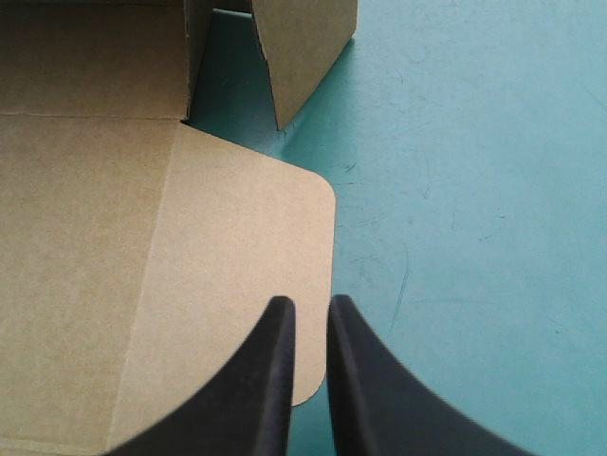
### From the camera's point of view, which is nearer: pixel (x=399, y=71) or pixel (x=175, y=398)? Answer in a sentence.
Pixel (x=175, y=398) is nearer the lens.

### What's the depth to pixel (x=547, y=104)? Round it. Answer in a sentence.
The camera is 12 inches from pixel (x=547, y=104).

### the depth at pixel (x=588, y=57)? Round it. Tell me briefly.
Maybe 12 inches.

